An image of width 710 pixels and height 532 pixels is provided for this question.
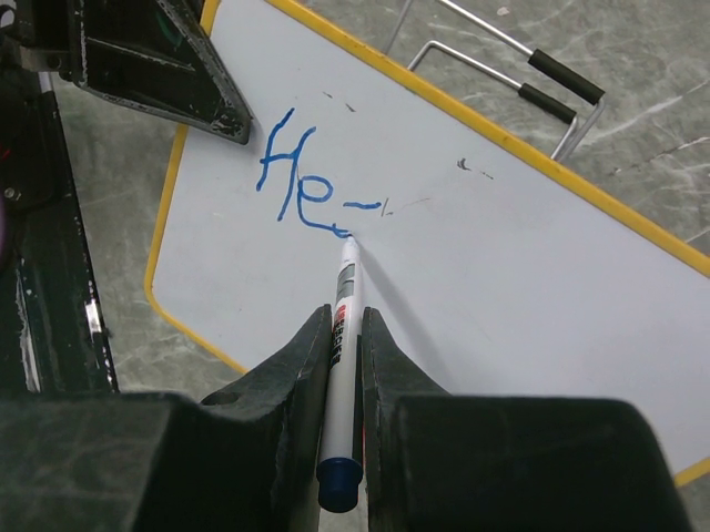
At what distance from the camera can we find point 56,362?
37.3cm

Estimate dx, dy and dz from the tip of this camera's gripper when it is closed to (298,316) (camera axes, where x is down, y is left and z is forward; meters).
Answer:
(0.010, 0.030, 0.085)

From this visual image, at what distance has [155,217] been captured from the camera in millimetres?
393

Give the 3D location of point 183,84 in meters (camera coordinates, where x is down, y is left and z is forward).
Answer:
(-0.081, 0.081, 0.195)

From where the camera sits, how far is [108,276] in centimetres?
38.6

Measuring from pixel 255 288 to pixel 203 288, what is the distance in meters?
0.036

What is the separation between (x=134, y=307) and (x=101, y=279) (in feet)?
0.139

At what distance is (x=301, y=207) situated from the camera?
211 millimetres

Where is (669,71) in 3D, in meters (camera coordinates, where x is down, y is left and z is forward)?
(-0.167, -0.266, 0.374)

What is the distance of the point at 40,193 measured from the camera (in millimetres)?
400

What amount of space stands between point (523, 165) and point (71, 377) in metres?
0.395

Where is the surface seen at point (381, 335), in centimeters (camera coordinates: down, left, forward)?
(1.9, -0.5, 11.8)

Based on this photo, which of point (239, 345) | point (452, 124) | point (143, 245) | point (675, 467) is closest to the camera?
point (452, 124)

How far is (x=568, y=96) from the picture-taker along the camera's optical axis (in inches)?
14.85

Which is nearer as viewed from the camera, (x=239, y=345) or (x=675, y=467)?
(x=675, y=467)

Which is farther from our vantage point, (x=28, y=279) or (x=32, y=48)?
(x=28, y=279)

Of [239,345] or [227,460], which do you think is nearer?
[227,460]

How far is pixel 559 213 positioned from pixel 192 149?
17.4 cm

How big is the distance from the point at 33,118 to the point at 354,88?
400mm

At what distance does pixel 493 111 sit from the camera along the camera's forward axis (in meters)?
0.382

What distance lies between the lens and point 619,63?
380 mm

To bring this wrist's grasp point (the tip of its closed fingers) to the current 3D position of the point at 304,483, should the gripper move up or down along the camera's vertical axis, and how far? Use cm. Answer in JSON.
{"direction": "down", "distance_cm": 2.4}

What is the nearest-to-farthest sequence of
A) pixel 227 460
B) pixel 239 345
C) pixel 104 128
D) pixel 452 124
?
pixel 227 460, pixel 452 124, pixel 239 345, pixel 104 128

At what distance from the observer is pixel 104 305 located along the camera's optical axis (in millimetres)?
381

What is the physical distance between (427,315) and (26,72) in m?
0.478

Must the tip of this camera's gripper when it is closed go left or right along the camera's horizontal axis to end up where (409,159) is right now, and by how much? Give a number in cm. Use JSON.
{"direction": "right", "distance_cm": 2.5}

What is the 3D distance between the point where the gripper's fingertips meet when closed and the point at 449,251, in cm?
6.6
